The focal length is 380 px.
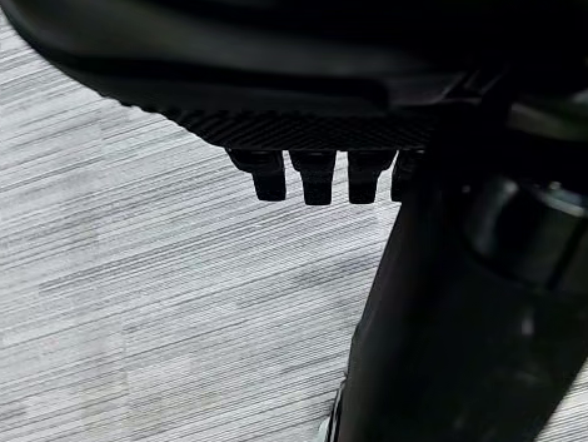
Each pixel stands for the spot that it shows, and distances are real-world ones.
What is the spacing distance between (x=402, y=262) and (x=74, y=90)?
3.496 ft

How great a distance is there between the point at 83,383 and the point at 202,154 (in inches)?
18.44

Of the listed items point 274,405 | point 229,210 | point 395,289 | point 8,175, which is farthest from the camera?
point 8,175

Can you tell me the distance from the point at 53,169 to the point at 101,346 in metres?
0.405

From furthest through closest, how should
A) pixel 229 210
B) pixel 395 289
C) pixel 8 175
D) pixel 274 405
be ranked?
pixel 8 175
pixel 229 210
pixel 274 405
pixel 395 289

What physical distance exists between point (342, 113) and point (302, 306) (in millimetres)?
609

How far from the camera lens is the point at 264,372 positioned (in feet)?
2.055

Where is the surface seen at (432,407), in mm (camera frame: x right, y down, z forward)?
(22, 30, 57)

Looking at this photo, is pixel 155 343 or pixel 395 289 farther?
pixel 155 343

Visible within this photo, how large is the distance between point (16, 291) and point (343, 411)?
0.902 metres

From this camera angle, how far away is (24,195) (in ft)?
2.870

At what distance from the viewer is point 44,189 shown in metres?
0.868

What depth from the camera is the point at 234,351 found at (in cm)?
65.1

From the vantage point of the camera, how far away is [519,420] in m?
0.053

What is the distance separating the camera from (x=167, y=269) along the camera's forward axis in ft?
2.410

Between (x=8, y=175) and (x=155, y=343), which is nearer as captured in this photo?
(x=155, y=343)

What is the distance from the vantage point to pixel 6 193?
0.888 metres

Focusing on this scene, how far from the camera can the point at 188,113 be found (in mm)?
73

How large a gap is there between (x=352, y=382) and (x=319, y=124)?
5.2 cm

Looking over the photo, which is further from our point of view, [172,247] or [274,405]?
[172,247]

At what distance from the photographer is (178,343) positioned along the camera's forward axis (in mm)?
680

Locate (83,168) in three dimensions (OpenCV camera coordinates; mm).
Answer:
(-433, -106, 864)

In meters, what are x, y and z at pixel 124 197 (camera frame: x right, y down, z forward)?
(-0.334, -0.044, 0.813)
